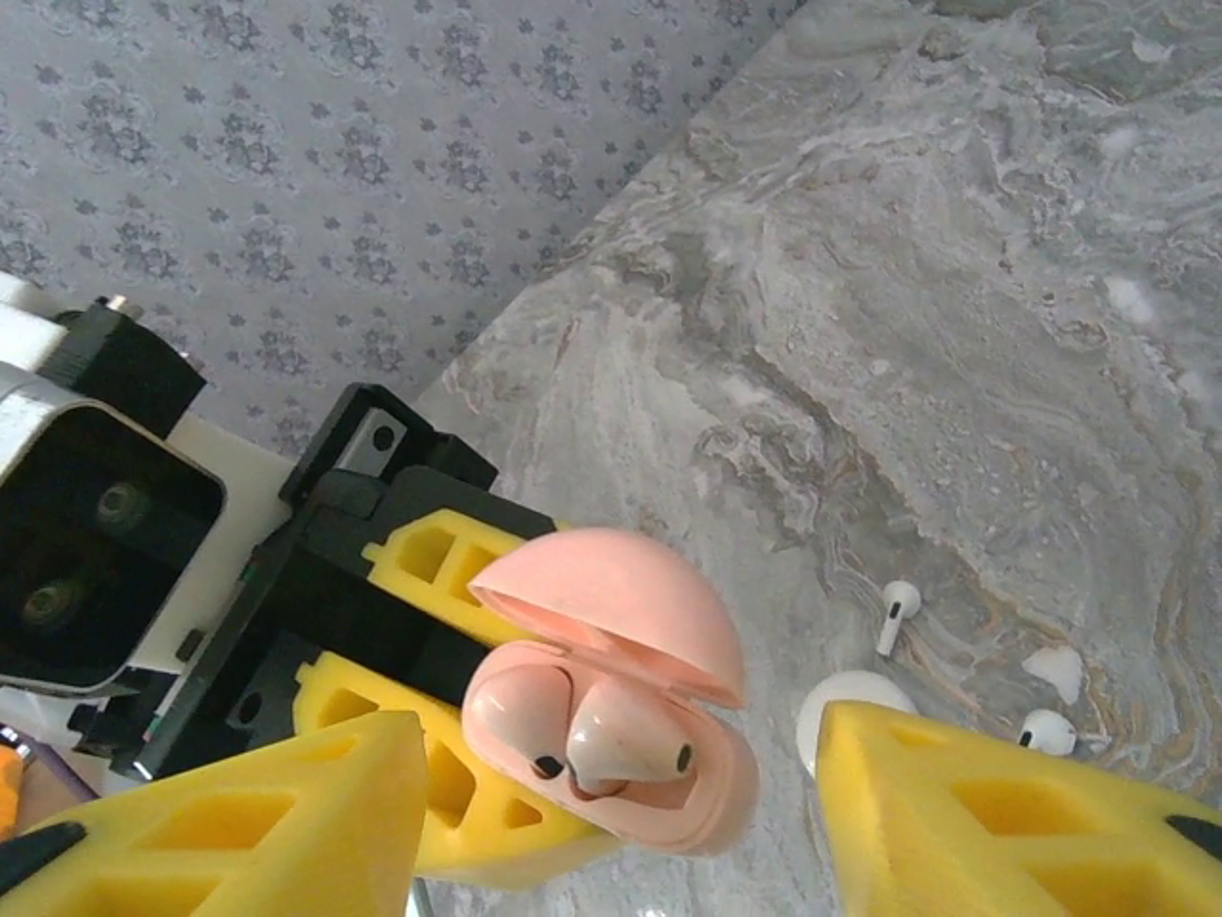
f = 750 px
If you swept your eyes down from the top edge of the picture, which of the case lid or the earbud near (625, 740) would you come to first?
the case lid

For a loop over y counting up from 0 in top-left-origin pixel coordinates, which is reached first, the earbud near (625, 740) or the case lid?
the case lid

